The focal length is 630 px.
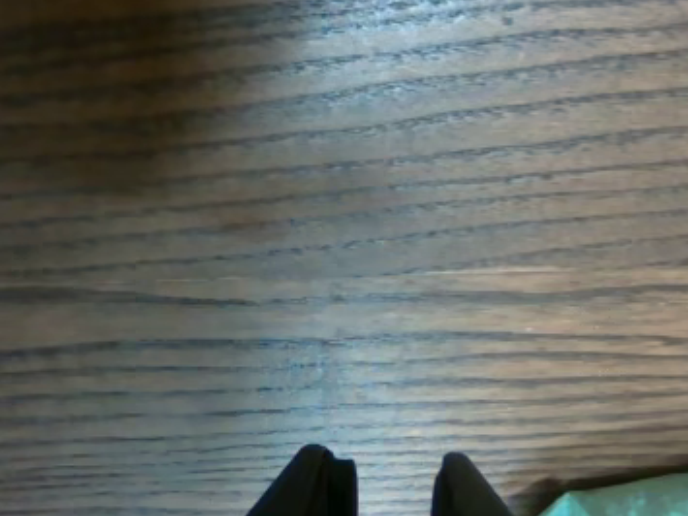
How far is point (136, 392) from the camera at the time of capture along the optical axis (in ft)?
0.432

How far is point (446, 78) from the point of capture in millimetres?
114

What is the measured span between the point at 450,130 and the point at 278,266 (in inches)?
1.66

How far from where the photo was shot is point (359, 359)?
0.446 ft

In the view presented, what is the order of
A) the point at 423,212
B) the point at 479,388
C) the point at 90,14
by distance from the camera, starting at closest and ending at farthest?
1. the point at 90,14
2. the point at 423,212
3. the point at 479,388

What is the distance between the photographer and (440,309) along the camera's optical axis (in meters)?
0.133

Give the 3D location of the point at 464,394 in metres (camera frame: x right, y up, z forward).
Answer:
(0.028, -0.031, 0.144)

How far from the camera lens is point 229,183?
116mm

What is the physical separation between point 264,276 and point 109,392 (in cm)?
4.0

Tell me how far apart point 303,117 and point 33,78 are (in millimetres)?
44

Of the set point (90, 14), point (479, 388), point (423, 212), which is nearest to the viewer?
point (90, 14)

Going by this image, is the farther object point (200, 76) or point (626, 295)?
point (626, 295)

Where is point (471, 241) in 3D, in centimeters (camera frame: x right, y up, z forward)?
(2.6, 0.3, 12.8)

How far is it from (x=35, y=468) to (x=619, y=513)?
0.461 feet

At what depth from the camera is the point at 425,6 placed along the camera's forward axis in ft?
0.355

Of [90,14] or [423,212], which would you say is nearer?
[90,14]

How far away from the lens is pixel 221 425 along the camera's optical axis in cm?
13.8

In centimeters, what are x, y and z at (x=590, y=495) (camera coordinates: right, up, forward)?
(6.5, -6.3, 16.2)

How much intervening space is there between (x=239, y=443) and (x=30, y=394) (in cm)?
4.3

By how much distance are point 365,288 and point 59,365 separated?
2.44 inches

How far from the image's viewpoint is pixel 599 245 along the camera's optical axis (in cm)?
13.3

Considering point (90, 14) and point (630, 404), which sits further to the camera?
point (630, 404)

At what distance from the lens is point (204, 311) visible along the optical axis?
12.6cm
